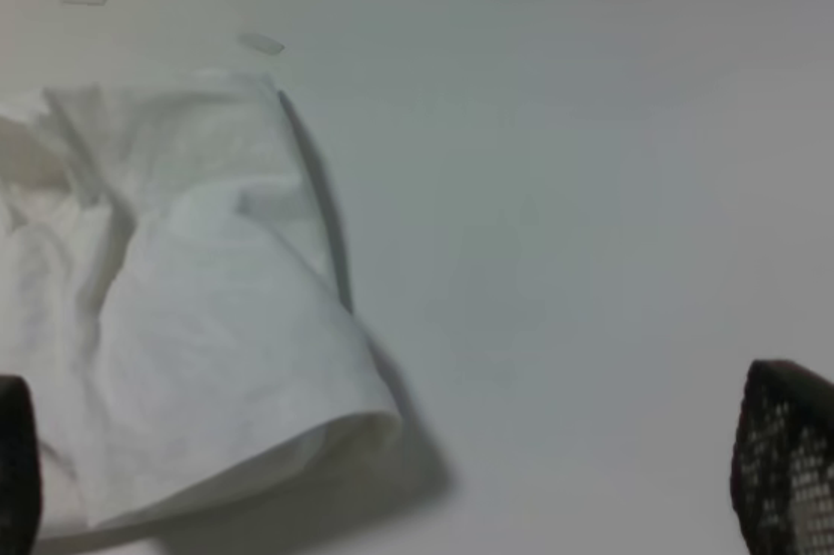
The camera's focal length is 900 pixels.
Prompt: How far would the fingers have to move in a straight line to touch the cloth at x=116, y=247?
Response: 332 mm

